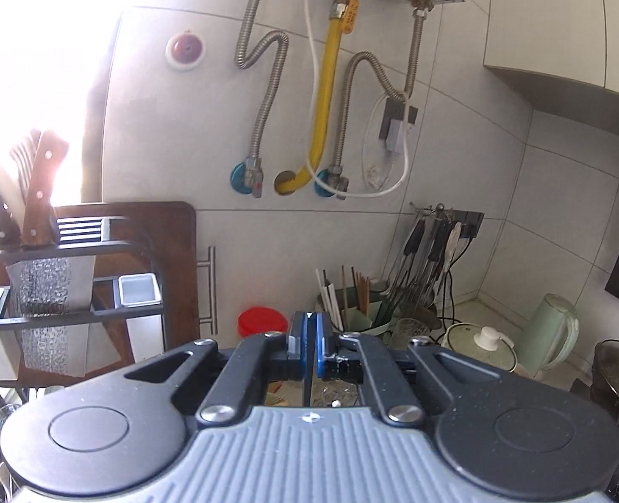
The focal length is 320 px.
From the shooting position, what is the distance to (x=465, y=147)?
0.752 m

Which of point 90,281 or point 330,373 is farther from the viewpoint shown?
point 90,281

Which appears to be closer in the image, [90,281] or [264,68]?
[90,281]

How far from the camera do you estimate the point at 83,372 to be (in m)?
0.321

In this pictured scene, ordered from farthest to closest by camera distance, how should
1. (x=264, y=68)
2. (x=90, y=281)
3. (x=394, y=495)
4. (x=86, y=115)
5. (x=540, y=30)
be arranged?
(x=540, y=30) → (x=264, y=68) → (x=86, y=115) → (x=90, y=281) → (x=394, y=495)

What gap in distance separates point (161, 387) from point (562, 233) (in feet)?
3.949

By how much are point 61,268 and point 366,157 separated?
0.539 m

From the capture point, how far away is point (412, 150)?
657 millimetres

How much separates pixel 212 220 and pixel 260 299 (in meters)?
0.194

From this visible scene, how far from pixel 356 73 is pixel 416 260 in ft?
1.484

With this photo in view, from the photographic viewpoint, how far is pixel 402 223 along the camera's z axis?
2.418ft

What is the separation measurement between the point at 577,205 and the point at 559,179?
0.112m

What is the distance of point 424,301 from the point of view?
75.0 centimetres

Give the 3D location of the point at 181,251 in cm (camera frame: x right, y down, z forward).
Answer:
(-19.5, 0.0, 45.9)

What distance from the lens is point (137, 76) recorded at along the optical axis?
346mm

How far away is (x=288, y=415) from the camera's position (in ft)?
0.204

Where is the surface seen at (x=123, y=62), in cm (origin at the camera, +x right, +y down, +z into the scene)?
(-25.6, -25.8, 32.6)

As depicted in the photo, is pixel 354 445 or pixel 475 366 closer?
pixel 354 445

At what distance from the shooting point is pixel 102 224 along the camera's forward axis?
0.303m

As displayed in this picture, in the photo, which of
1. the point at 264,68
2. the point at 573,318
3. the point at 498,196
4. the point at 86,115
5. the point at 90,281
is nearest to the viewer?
the point at 90,281

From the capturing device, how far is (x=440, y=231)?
655 mm

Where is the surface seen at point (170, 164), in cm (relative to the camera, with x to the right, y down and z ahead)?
(-20.5, -12.8, 42.8)

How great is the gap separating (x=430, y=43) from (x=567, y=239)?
2.622 feet
